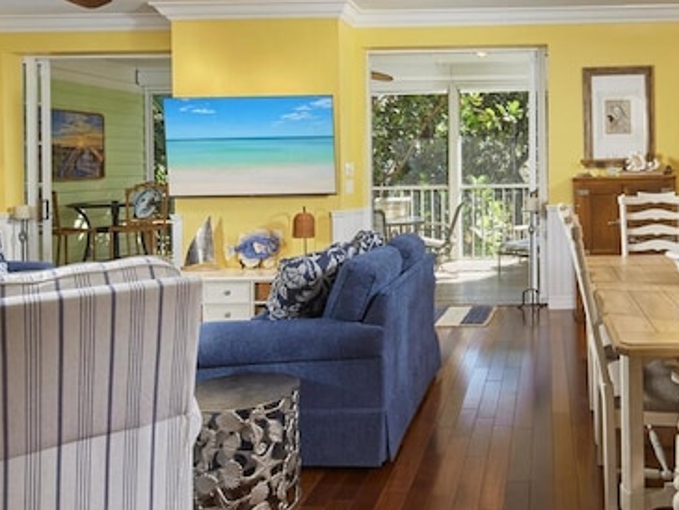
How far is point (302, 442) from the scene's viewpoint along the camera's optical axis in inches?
141

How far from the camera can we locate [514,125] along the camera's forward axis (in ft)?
34.3

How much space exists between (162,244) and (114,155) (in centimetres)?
119

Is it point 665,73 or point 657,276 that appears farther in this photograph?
point 665,73

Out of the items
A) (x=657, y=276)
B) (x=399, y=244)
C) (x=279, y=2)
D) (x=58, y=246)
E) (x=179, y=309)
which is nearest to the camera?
(x=179, y=309)

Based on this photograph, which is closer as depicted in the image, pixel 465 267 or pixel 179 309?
pixel 179 309

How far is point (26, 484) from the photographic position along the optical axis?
2.19 meters

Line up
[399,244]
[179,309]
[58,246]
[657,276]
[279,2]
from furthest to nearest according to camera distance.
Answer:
[58,246] → [279,2] → [399,244] → [657,276] → [179,309]

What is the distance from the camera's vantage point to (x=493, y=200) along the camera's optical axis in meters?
10.6

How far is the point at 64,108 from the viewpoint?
9821mm

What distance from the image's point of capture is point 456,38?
7.43 m

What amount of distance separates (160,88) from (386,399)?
8.95 metres

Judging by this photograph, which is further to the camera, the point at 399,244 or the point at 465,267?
the point at 465,267

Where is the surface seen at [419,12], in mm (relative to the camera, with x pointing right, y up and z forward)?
(667, 1990, 7385)

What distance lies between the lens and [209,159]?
24.2 ft

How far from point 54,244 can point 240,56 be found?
357 cm

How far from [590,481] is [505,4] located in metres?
4.75

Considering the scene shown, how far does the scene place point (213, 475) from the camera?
290cm

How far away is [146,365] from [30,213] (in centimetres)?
612

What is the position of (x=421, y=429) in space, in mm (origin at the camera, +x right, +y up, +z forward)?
(385, -821, 4119)

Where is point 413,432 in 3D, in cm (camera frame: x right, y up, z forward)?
(34, -83, 406)

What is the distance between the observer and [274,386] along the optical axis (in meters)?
3.14

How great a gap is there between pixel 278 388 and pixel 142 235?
7484 millimetres
